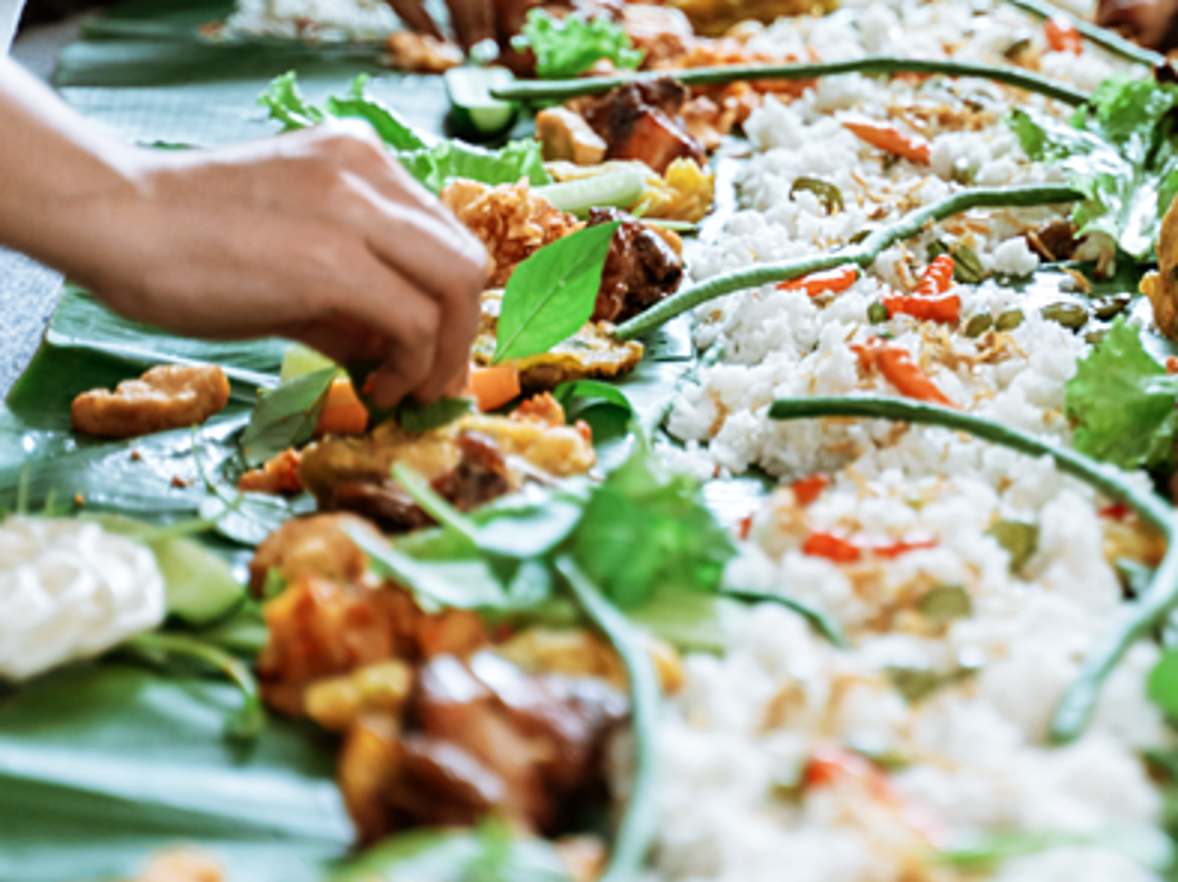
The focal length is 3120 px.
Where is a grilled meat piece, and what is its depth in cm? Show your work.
Pixel: (494, 748)
Endpoints: (354, 802), (626, 713)
Apparent size = √((626 − 354)² + (802 − 713)²) = 286 px
Physical size ≈ 7.5 cm
Distance from the camera = focal length × physical size ÷ apparent size = 3120 × 7.5 ÷ 286 = 81.8 cm
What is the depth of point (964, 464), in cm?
95.8
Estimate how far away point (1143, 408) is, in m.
0.97
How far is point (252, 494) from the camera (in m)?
0.97
